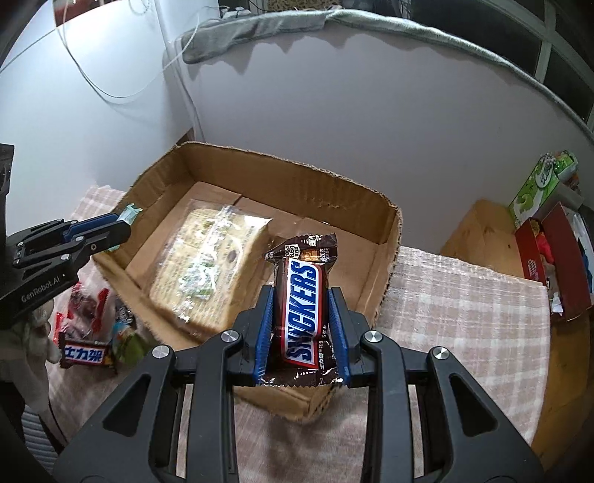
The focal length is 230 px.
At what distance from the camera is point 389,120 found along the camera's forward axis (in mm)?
482

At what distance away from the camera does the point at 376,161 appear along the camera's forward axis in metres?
0.597

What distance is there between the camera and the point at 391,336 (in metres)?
0.166

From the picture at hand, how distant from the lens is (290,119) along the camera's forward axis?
1.841 feet

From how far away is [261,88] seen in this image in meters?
0.503

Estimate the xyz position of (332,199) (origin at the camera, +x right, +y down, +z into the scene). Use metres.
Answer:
(0.031, -0.032, 0.200)

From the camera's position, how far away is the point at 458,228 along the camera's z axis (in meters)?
0.669

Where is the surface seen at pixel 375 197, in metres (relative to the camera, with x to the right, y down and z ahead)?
(0.062, -0.030, 0.174)

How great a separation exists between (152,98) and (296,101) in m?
0.402

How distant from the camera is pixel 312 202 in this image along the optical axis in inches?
8.42

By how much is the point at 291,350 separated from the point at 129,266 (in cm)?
22.9

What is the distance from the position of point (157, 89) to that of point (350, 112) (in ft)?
1.746

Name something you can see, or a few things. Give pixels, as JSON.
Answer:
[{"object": "clear-wrapped cracker pack", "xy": [208, 268]}, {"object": "cardboard box", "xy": [386, 245]}]

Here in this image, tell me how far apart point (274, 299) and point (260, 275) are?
3.49 inches

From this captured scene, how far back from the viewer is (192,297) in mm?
159

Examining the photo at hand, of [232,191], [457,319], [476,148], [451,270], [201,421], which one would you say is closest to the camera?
[201,421]

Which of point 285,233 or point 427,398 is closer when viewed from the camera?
point 427,398

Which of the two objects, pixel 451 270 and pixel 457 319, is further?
pixel 451 270
